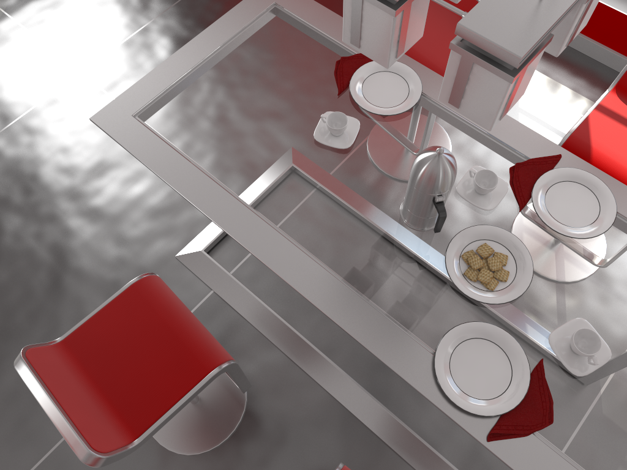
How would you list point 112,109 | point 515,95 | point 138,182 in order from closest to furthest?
point 515,95 → point 112,109 → point 138,182

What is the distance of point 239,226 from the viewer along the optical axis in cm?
143

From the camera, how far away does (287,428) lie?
7.06 ft

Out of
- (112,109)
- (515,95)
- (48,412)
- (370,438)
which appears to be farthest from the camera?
(370,438)

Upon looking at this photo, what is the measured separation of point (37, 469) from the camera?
2.11 meters

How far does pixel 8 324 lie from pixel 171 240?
0.78m

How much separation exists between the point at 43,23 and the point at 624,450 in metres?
3.50

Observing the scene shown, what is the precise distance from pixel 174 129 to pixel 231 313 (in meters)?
1.03

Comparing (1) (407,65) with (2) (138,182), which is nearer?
(1) (407,65)

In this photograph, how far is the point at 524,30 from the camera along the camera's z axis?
0.72 metres

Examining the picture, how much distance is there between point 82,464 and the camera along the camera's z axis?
6.94ft

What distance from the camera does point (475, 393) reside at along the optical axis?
4.01 ft

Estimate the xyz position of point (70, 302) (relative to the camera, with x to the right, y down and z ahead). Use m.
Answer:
(-1.08, 0.30, 2.42)

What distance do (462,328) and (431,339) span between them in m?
0.08

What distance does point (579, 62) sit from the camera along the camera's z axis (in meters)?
2.96

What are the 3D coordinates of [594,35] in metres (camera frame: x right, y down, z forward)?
(1.49, -1.06, 2.89)

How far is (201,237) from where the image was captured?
2.52 m

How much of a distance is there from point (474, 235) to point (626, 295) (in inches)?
15.1

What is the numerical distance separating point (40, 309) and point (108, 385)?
43.3 inches

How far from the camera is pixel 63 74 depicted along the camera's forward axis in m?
3.03

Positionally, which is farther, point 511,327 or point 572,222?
point 572,222

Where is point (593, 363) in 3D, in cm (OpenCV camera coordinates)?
(62, 29, 121)

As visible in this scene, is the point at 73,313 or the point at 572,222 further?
the point at 73,313
